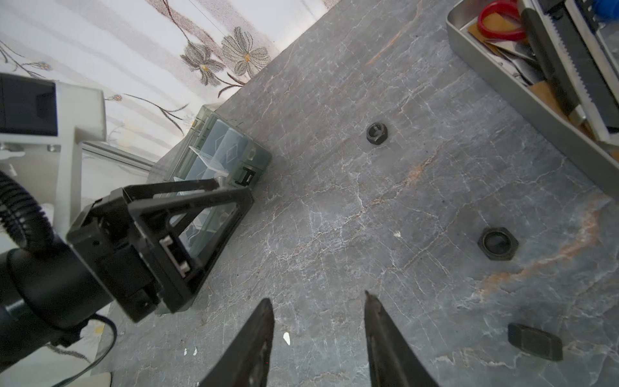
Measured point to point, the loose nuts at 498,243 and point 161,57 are 67 cm apart.
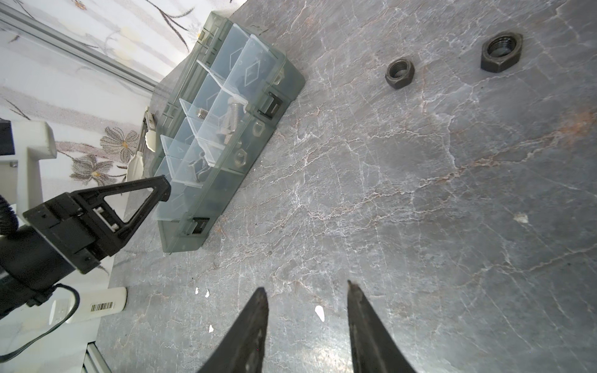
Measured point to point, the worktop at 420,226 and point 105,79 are 90 cm apart.
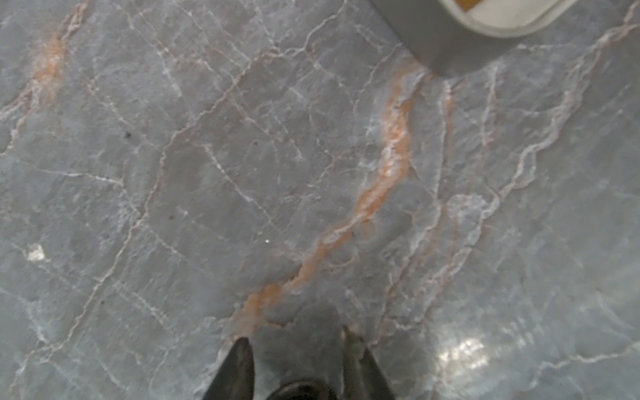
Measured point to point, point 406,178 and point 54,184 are 11 cm apart.
